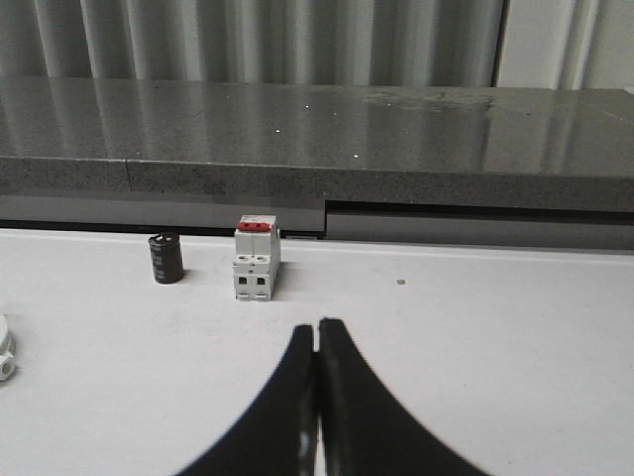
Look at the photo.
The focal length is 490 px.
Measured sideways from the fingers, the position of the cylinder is 0.154 m left.
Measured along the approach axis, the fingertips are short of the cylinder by 0.351 m.
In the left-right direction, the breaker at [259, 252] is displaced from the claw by 0.059 m left.
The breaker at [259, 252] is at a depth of 0.471 m.
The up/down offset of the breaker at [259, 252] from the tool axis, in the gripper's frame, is 0.118 m down.
